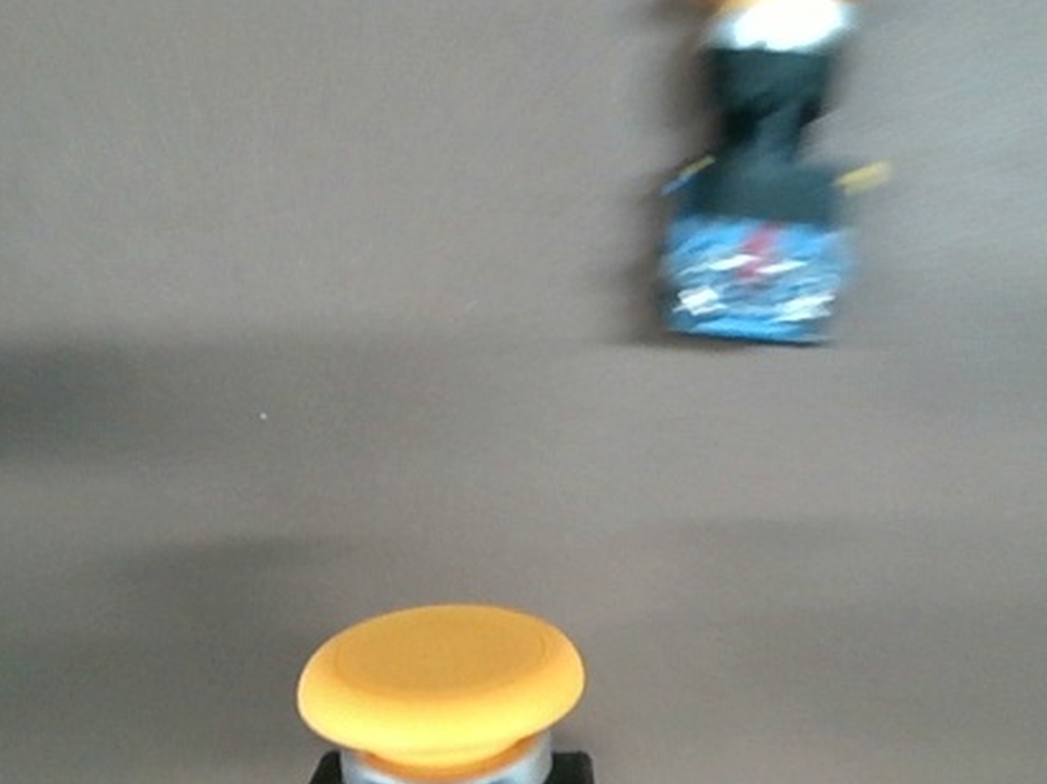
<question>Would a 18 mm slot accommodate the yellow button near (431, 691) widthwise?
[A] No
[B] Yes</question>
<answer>[A] No</answer>
